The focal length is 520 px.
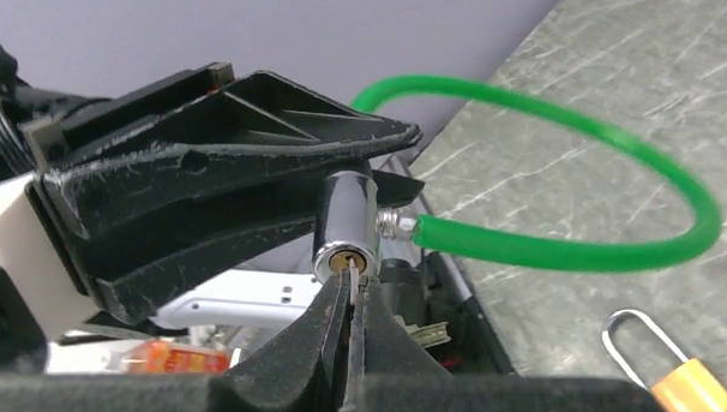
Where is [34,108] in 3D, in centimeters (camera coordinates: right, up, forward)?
(-14.5, 4.3, 23.2)

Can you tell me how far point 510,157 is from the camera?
2.028ft

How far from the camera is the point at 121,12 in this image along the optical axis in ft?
1.83

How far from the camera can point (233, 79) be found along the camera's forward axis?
22.3cm

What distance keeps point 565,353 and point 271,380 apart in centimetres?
47.3

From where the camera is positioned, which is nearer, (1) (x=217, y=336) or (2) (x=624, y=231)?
(2) (x=624, y=231)

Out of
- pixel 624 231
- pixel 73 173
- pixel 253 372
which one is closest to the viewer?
pixel 253 372

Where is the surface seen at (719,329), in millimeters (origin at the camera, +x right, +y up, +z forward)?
(279, -97, 396)

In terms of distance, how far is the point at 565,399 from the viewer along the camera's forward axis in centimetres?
3.2

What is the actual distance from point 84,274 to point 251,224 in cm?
6.0

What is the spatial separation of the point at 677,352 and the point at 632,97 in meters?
0.26

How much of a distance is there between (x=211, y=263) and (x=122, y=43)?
0.48m

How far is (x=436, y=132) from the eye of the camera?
2.497ft

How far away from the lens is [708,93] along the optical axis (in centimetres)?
46.7

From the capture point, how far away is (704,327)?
40.4cm

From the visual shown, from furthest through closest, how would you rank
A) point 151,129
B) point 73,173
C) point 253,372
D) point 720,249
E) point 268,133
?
point 720,249
point 268,133
point 151,129
point 73,173
point 253,372

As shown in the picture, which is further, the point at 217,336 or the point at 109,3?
the point at 217,336

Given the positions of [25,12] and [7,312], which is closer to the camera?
[7,312]

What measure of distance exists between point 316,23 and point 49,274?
503 mm

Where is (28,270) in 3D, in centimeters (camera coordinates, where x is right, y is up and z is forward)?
(-11.0, -2.1, 17.2)

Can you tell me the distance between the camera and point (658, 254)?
191mm

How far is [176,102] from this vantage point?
0.21 metres

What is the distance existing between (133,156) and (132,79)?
0.49 metres
